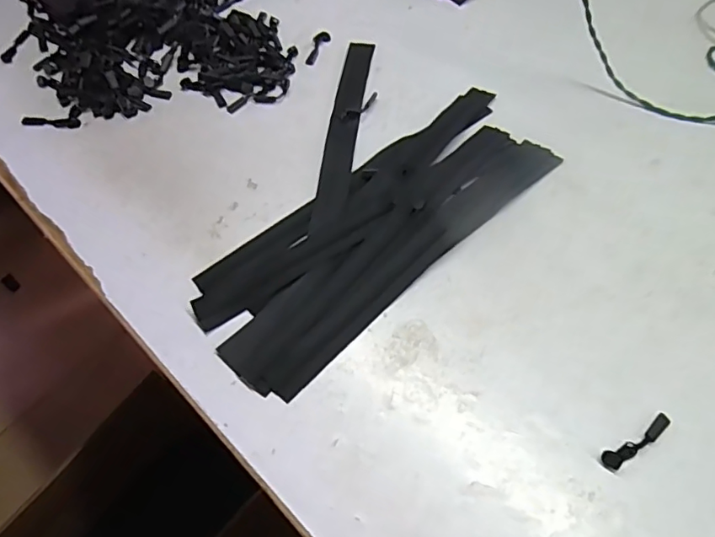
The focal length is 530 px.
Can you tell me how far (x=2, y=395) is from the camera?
49.92 inches

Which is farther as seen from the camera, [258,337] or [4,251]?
[4,251]

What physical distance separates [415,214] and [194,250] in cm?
20.4

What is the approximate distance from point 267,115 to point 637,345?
429 mm

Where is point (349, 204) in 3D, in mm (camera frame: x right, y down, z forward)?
(-7, -60, 495)

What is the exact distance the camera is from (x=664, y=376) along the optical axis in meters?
0.399

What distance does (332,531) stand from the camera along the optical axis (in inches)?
14.07

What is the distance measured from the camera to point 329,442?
1.274ft

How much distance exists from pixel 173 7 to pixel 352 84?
0.852 feet

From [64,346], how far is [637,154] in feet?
4.278

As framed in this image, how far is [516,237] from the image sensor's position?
47.9cm

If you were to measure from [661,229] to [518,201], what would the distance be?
0.130m

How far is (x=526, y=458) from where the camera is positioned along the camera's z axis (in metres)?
0.374

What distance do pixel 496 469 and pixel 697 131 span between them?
0.414 meters

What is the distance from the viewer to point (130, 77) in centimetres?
59.8

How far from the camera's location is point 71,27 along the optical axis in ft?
2.078

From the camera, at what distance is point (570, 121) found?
0.551 meters

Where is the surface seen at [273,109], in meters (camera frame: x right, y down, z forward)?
(-0.092, -0.174, 0.584)

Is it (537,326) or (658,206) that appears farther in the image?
(658,206)

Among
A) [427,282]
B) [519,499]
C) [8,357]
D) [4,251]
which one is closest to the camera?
[519,499]

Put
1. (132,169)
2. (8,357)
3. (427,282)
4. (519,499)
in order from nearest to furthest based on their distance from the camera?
(519,499) → (427,282) → (132,169) → (8,357)

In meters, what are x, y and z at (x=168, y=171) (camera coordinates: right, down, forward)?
(-0.191, -0.098, 0.542)

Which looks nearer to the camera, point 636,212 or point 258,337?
point 258,337
